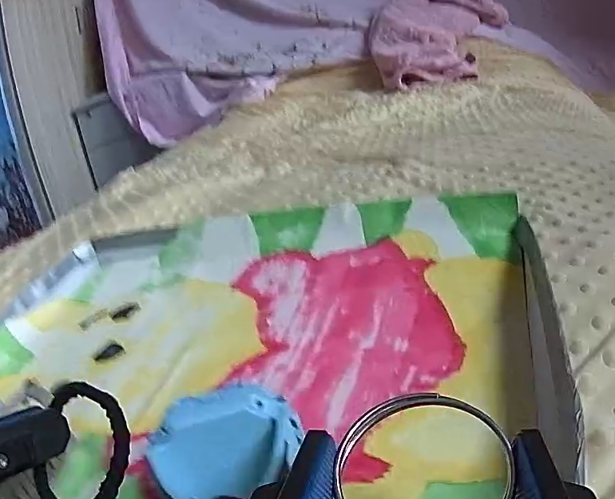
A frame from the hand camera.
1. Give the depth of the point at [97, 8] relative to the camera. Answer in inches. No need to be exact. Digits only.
53
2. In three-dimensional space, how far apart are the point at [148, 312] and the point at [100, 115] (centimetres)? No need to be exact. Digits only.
128
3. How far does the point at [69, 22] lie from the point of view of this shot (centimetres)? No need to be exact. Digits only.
134
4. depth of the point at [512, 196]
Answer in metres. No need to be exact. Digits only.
0.28
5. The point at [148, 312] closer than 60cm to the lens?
yes
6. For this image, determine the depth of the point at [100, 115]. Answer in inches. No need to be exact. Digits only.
54
